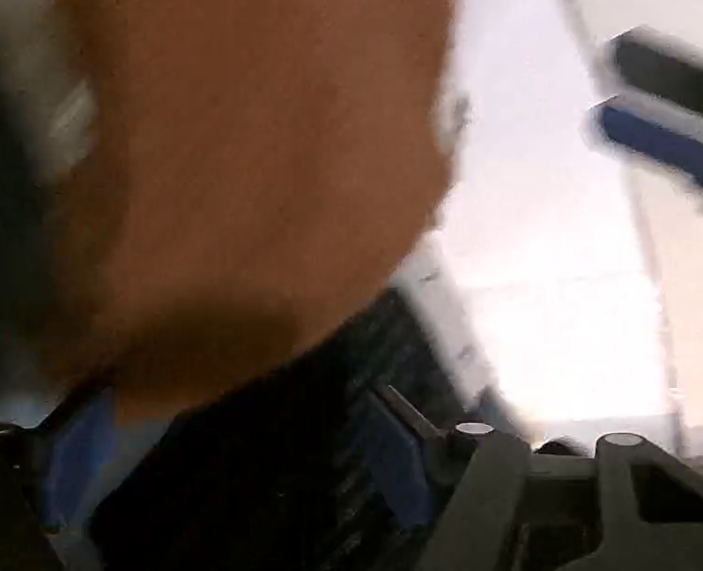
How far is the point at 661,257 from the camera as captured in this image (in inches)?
44.09

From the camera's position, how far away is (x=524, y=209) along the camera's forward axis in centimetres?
117.0

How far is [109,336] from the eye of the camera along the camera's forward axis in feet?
0.43

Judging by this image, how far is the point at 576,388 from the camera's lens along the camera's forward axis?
4.265 feet

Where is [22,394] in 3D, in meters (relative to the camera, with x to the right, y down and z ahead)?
(-0.081, 0.029, 0.159)

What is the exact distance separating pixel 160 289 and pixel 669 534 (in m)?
0.10

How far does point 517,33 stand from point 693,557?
105.9 centimetres

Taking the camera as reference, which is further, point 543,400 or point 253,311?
point 543,400

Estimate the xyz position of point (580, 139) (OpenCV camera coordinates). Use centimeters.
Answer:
(37.5, -22.6, 106.4)

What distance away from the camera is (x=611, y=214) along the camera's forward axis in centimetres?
111.4

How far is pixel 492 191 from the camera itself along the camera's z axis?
1170mm

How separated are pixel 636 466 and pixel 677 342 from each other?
4.017ft

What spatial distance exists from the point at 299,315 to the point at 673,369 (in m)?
1.21

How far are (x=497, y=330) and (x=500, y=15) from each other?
1.899 feet

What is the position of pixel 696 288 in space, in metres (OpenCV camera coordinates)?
(0.612, 0.015, 1.118)

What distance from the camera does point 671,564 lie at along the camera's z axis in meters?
0.07

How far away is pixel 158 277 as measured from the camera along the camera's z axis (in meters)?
0.13

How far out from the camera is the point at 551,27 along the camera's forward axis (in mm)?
991

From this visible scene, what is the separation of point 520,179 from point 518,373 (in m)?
0.39
